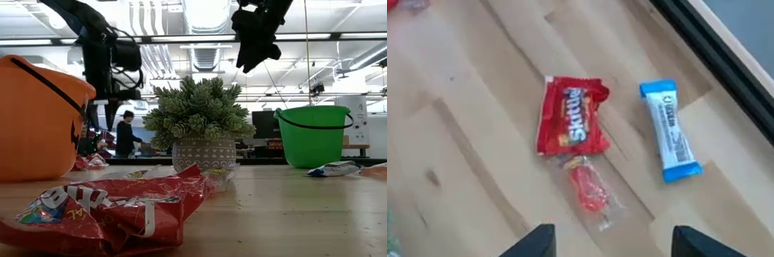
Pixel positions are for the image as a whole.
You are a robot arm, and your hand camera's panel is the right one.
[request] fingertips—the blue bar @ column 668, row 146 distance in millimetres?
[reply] roughly 244mm
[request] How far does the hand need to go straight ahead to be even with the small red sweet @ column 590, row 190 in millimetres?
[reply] Approx. 228mm.
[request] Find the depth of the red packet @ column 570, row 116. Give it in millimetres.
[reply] Roughly 348mm.
